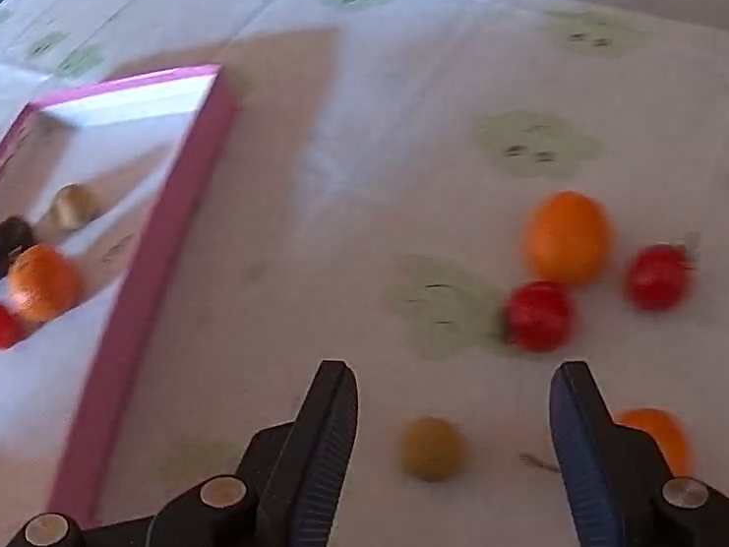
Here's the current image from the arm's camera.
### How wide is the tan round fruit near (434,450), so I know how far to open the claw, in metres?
0.023

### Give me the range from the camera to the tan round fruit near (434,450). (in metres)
0.198

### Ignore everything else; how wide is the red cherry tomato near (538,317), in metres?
0.026

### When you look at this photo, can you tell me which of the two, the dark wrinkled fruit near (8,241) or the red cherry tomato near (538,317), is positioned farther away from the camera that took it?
dark wrinkled fruit

